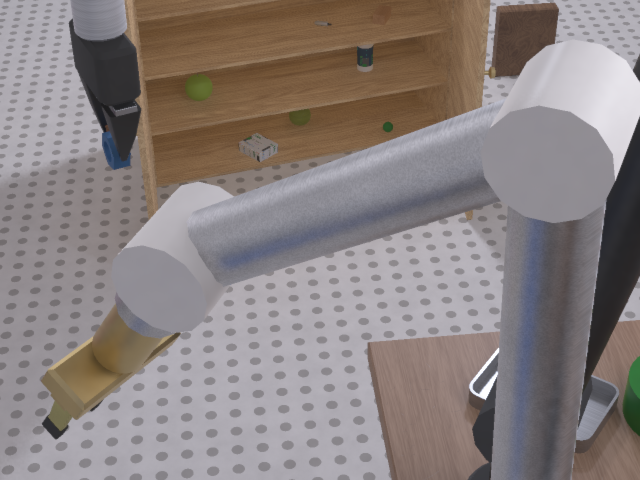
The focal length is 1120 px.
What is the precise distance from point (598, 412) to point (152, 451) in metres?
1.146

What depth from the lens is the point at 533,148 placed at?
23.08 inches

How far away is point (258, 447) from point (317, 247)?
154.4 centimetres

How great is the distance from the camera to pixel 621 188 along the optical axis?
82.3cm

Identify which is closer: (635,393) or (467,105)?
(635,393)

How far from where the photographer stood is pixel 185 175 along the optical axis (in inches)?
114.71

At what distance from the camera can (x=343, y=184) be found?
0.664 m

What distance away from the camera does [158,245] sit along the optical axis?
2.357ft

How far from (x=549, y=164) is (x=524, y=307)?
112 mm

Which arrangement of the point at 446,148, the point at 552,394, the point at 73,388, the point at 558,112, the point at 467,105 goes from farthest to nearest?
the point at 467,105 → the point at 73,388 → the point at 552,394 → the point at 446,148 → the point at 558,112

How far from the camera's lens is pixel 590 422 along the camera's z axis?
1230mm

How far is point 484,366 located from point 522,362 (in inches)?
23.34

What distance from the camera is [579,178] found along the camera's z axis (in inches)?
23.06

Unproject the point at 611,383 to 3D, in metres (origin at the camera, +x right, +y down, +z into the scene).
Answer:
(0.325, 0.160, 1.253)

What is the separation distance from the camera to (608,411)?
48.06 inches

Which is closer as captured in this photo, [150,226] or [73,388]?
[150,226]

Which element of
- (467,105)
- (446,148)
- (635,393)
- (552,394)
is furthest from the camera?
(467,105)

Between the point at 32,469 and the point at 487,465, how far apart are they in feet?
4.096

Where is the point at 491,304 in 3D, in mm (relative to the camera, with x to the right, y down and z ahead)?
(382, 144, 2503)

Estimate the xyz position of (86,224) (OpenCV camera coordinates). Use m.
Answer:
(-0.574, -0.038, 2.765)

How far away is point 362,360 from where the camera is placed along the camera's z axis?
236.6 centimetres

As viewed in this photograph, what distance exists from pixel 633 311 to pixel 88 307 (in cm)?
121.0

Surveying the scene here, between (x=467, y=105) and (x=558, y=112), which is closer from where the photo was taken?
(x=558, y=112)
